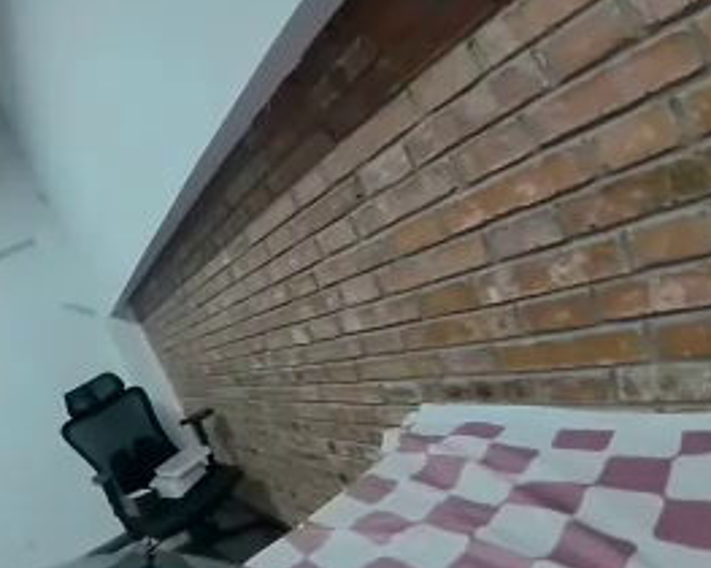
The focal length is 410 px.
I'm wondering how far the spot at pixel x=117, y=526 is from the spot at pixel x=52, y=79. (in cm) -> around 254.0 centimeters
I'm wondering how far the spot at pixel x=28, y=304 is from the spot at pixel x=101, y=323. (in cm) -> around 49.3 centimeters
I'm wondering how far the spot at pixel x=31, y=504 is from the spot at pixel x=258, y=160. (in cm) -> around 239.9 centimeters
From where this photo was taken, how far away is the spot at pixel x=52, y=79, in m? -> around 1.225 meters
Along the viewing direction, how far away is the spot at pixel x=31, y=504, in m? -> around 1.665 meters
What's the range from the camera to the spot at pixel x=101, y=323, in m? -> around 2.210 meters
